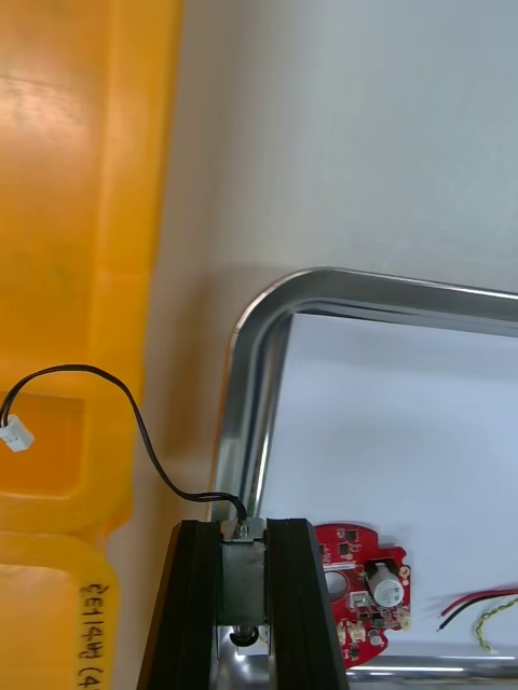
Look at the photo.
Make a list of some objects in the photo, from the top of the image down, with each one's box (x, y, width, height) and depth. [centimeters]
- yellow plastic bin: [0, 0, 180, 534], 16.8 cm
- metal tray: [215, 268, 303, 420], 17.6 cm
- white paper sheet: [261, 315, 257, 341], 22.1 cm
- red circuit board: [315, 523, 96, 145], 23.2 cm
- yellow plastic bin: [0, 533, 119, 157], 15.2 cm
- red and black wire: [438, 588, 80, 43], 25.5 cm
- yellow twisted wire: [475, 597, 43, 54], 26.0 cm

